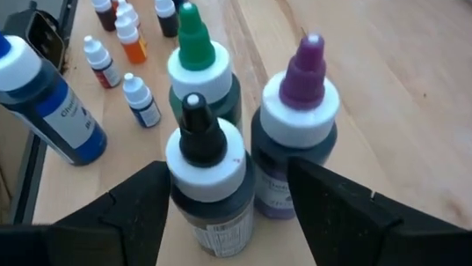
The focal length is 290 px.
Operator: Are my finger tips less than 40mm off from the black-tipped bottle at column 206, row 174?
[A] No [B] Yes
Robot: B
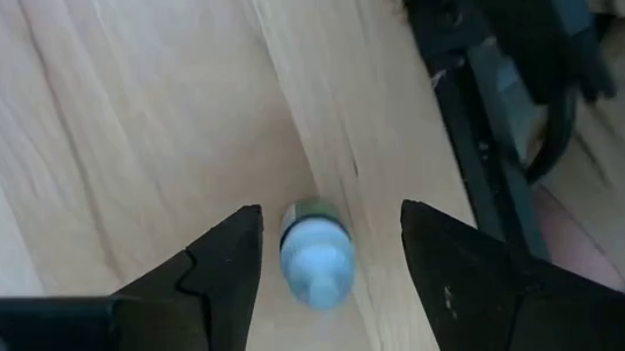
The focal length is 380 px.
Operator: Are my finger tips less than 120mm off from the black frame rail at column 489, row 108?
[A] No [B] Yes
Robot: B
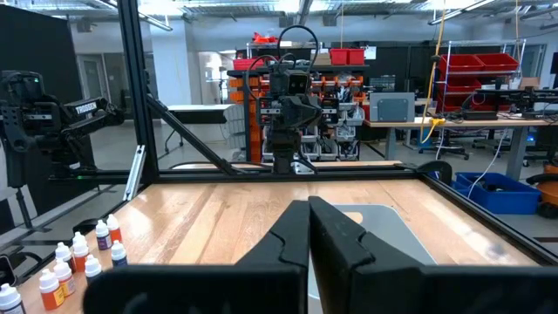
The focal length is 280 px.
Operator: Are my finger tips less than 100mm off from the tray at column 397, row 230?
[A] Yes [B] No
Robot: B
